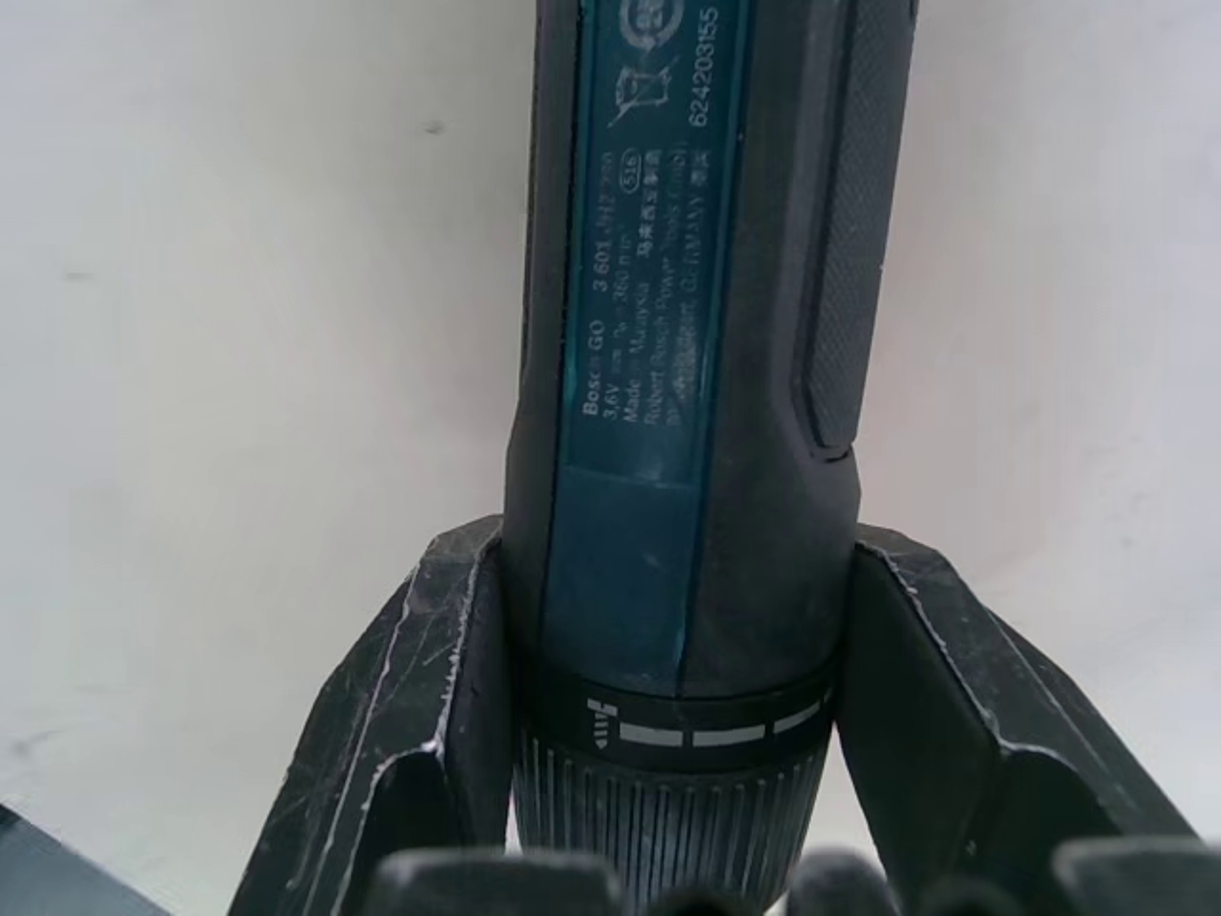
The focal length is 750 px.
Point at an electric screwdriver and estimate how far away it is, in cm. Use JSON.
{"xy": [714, 151], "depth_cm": 6.0}
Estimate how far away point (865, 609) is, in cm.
7.9
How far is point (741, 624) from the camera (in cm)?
7.1
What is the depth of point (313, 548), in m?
0.10
